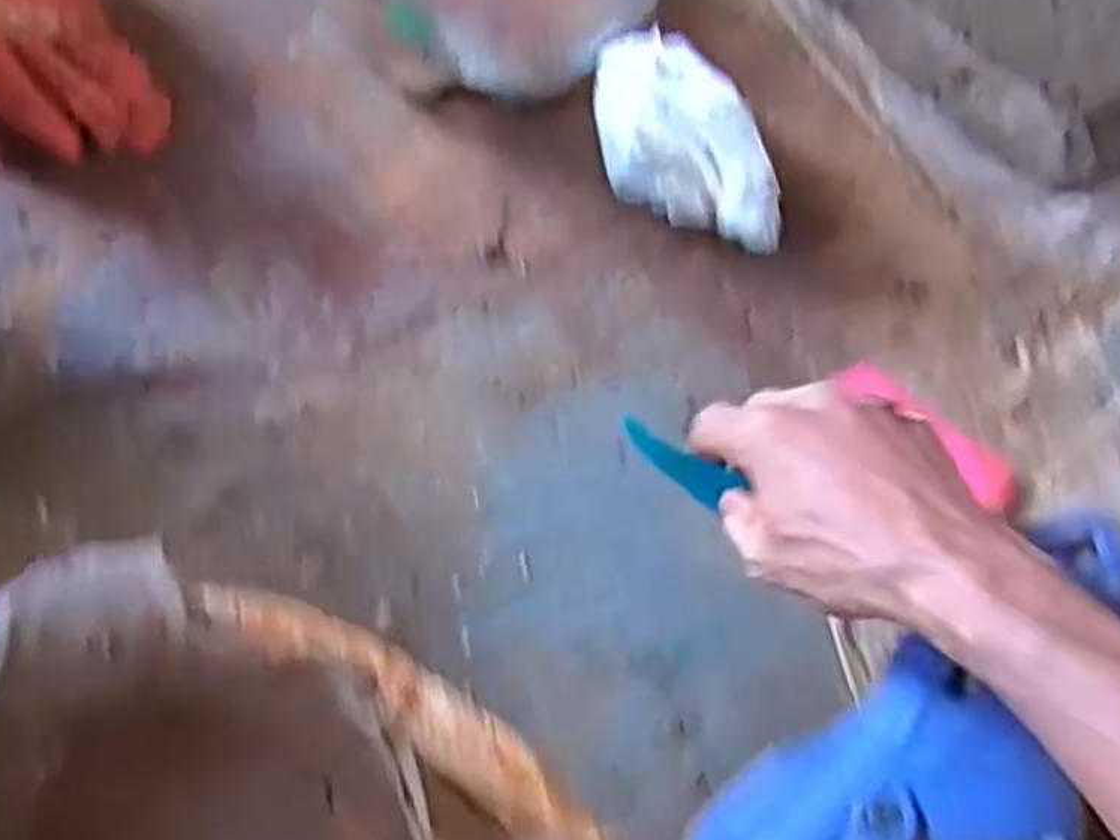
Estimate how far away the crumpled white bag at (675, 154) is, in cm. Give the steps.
Edge pixels: (657, 27), (742, 247)
Real size ~ 14.7 cm
Apparent size = sqrt((742 - 657)**2 + (247 - 27)**2) = 236 px
Focal length ~ 1050 px
Depth = focal length * real size / apparent size = 1050 * 14.7 / 236 = 65.4 cm
